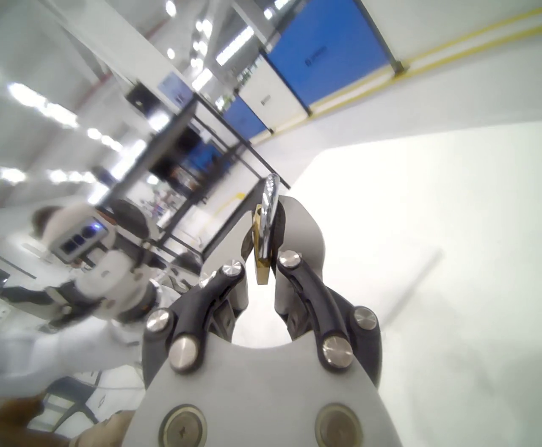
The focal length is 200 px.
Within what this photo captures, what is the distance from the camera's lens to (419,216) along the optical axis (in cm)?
28.6

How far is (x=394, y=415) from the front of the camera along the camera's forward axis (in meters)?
0.173

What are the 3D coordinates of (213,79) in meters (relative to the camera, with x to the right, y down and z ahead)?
(-1.424, -3.362, 5.061)

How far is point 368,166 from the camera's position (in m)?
0.441

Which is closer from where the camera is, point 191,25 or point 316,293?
point 316,293

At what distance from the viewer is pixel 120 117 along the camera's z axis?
15.113 feet

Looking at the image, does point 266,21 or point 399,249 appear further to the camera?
point 266,21

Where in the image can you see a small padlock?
(262, 270)

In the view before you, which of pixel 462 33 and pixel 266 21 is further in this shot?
pixel 266 21

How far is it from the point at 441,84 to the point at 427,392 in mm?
1894

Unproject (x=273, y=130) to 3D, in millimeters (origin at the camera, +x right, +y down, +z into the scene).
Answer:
(79, -1668, 4148)

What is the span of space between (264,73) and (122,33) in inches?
78.07

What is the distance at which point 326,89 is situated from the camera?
259.3cm

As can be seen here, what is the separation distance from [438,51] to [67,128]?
21.220 ft

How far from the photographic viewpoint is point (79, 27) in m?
2.254

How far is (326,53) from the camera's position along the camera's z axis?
215.6 centimetres

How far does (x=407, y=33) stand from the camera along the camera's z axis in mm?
1548

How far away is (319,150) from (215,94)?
431.5cm
